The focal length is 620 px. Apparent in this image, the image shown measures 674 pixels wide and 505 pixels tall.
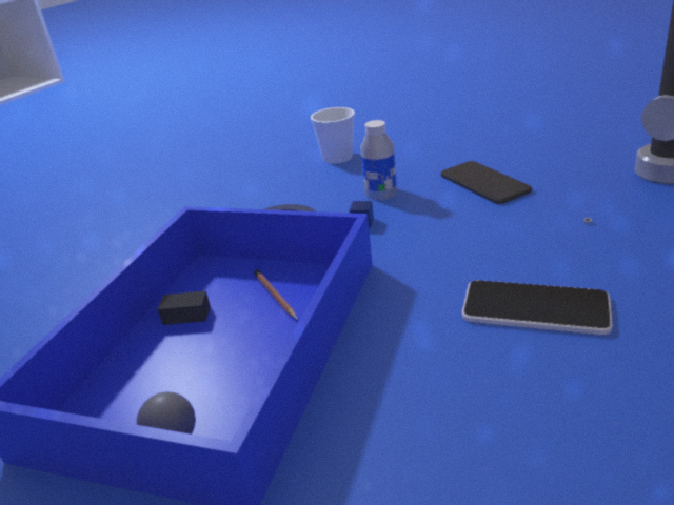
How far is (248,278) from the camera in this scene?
80.5 cm

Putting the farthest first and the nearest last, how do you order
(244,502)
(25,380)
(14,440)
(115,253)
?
(115,253) → (25,380) → (14,440) → (244,502)

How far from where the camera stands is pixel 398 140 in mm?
1168

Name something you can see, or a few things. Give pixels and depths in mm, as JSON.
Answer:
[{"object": "cup", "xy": [334, 134], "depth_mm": 1070}, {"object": "ball", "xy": [167, 412], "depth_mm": 541}, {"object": "pencil", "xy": [275, 293], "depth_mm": 754}, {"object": "bottle", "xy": [378, 162], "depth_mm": 929}]

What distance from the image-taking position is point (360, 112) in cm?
133.5

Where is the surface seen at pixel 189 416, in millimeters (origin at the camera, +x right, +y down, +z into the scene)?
(-132, 147, 553)

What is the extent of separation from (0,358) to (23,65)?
5.067 ft

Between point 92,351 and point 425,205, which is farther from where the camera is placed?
point 425,205

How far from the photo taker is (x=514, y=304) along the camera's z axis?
684 millimetres

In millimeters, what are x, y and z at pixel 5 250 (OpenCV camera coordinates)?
(-515, -2, 960)

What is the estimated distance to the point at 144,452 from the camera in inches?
19.62

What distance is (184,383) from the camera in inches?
25.31

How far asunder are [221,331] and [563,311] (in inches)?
14.99

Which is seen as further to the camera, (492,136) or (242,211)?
(492,136)

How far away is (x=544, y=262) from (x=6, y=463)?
0.623 metres

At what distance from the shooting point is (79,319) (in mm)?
651

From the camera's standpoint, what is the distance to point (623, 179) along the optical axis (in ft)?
3.043

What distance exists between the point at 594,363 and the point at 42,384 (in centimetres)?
54.1
